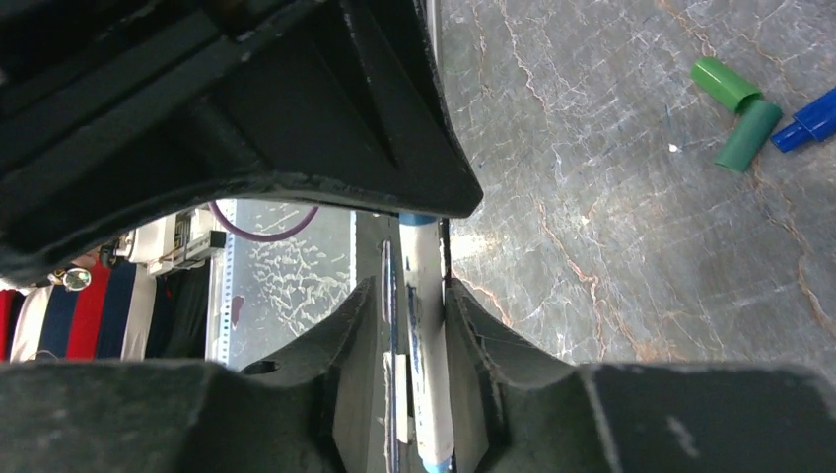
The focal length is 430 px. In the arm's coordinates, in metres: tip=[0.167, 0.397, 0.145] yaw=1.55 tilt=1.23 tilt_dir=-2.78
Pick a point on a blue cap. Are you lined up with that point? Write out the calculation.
Blue cap: at (810, 127)
Where the gripper would land, going straight down: (587, 295)
Gap right in the picture: about 0.104 m
Gap up in the picture: about 0.062 m
Picture right, in the arm's axes = (cos(yaw), sin(yaw)) = (cos(1.55), sin(1.55)) = (0.021, 1.000)
Picture up, in the arm's axes = (-sin(yaw), cos(yaw)) = (-1.000, 0.021)
Move = gap right * picture right + gap up * picture up = 0.104 * (0.021, 1.000) + 0.062 * (-1.000, 0.021) = (-0.060, 0.105) m
New position = tip + move = (0.167, 0.397) + (-0.060, 0.105) = (0.107, 0.502) m
Distance to move = sqrt((-0.060)^2 + 0.105^2) = 0.121 m
Lined up (within 0.02 m)? 0.121 >= 0.02, so no
